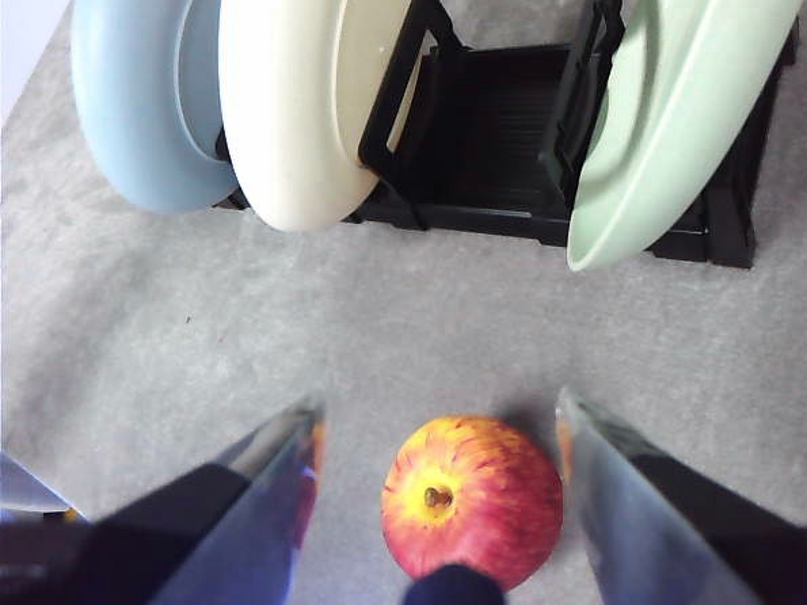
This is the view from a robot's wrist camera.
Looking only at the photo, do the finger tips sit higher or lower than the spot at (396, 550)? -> Higher.
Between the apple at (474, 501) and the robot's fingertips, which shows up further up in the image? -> The robot's fingertips.
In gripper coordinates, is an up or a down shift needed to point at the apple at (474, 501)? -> Down.
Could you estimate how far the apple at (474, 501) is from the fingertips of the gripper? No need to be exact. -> 0.11 metres.
